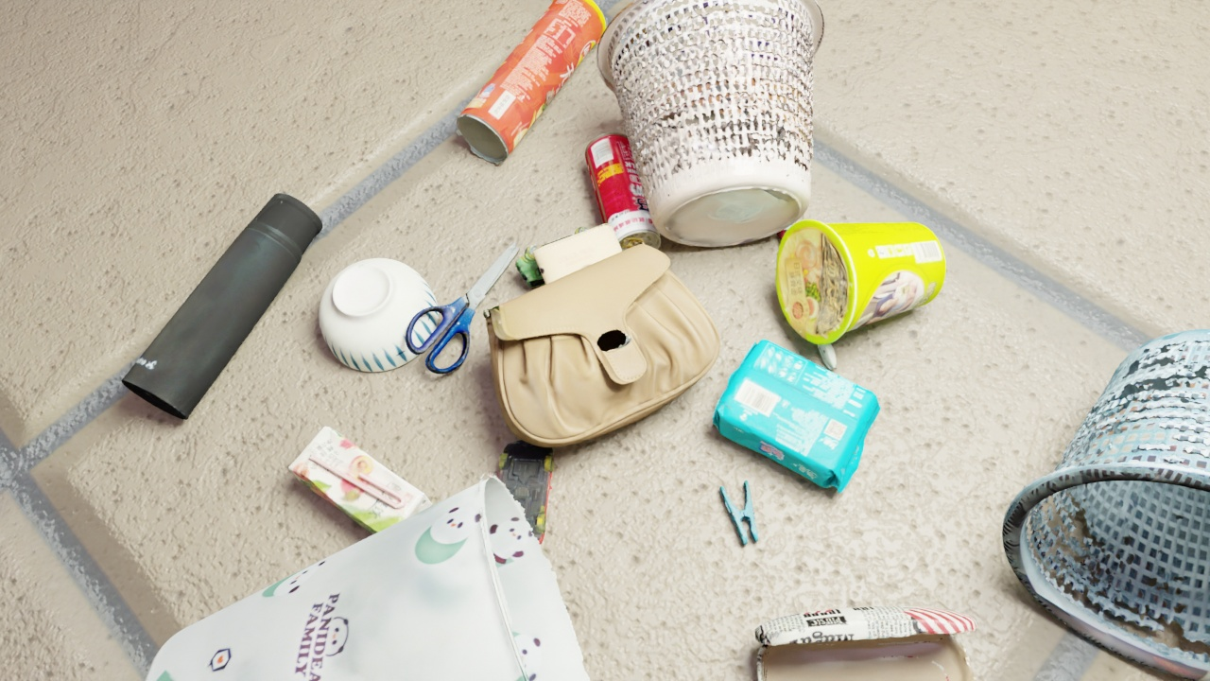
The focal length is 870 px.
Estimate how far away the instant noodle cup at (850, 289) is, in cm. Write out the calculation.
Edges: (776, 279), (945, 279)
Actual size across the line of sight ~ 15.4 cm
Size in pixels = 945 - 776 = 169 px
Depth = focal length * actual size / size in pixels = 870 * 15.4 / 169 = 79.3 cm
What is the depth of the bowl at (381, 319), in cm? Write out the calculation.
Edges: (319, 304), (437, 304)
Actual size across the line of sight ~ 11.6 cm
Size in pixels = 437 - 319 = 118 px
Depth = focal length * actual size / size in pixels = 870 * 11.6 / 118 = 85.5 cm
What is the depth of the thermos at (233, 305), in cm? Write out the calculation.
Edges: (301, 201), (152, 403)
Actual size across the line of sight ~ 25.4 cm
Size in pixels = sqrt((301 - 152)**2 + (403 - 201)**2) = 251 px
Depth = focal length * actual size / size in pixels = 870 * 25.4 / 251 = 88.0 cm
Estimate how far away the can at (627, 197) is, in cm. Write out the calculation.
Edges: (600, 136), (636, 244)
Actual size across the line of sight ~ 11.8 cm
Size in pixels = sqrt((636 - 600)**2 + (244 - 136)**2) = 114 px
Depth = focal length * actual size / size in pixels = 870 * 11.8 / 114 = 90.1 cm
